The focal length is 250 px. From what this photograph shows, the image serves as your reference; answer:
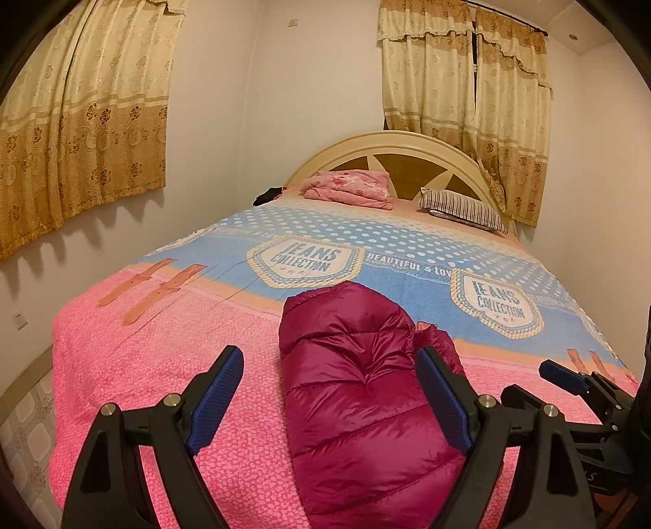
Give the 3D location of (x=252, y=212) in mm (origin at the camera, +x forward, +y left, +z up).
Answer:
(1100, 346, 312)

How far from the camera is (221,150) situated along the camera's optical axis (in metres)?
1.725

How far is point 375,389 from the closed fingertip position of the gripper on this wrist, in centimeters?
13.0

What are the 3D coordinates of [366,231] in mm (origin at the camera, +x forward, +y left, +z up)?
(979, -157, 192)

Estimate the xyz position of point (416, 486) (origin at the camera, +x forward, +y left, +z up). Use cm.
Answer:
(13.6, -6.9, -15.9)

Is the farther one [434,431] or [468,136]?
[468,136]

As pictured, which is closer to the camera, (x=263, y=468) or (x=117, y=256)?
(x=263, y=468)

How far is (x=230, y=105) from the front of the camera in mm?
1604

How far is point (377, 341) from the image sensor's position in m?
0.275

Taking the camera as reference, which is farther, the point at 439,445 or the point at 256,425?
the point at 256,425

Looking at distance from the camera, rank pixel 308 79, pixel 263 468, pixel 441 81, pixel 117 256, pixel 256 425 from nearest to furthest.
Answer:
1. pixel 263 468
2. pixel 256 425
3. pixel 117 256
4. pixel 441 81
5. pixel 308 79

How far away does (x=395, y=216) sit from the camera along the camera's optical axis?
4.247ft

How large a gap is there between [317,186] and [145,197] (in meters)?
1.098

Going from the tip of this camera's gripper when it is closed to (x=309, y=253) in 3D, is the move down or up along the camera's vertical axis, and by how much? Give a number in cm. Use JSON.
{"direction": "up", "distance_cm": 11.3}

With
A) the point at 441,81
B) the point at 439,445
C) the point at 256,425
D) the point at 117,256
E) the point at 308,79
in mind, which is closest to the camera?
the point at 439,445

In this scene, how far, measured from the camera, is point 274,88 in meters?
1.686

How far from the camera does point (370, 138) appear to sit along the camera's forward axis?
5.372 feet

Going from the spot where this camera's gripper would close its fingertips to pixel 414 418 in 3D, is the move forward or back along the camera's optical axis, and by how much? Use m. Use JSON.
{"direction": "forward", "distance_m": 0.052}

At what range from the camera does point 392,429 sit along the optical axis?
173 mm

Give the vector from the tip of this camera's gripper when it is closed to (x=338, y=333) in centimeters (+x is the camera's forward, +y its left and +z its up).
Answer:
(13.7, -1.3, -2.3)

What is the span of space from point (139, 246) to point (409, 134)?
6.510 feet

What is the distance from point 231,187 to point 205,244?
5.048 ft

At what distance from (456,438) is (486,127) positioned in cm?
208.0

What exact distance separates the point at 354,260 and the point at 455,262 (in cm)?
38.1

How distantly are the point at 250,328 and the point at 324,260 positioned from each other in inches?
13.25

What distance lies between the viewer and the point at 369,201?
1406mm

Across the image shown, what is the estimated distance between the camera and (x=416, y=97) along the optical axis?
139.7 cm
